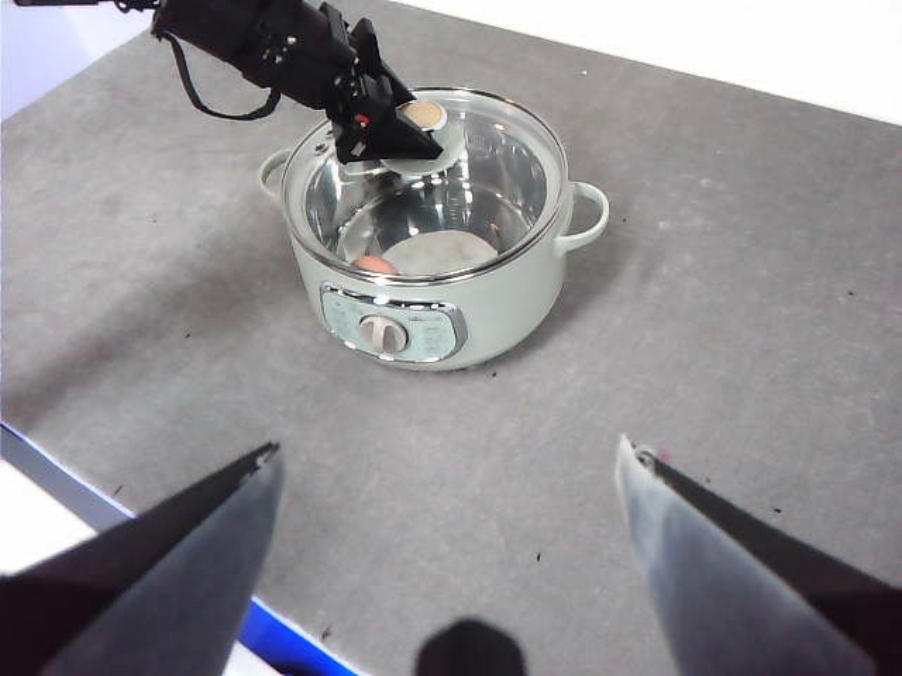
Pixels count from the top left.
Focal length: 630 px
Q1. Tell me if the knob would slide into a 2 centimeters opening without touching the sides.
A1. no

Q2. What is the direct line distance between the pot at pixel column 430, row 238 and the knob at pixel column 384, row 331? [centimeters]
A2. 18.3 centimeters

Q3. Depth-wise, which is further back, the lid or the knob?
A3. the lid

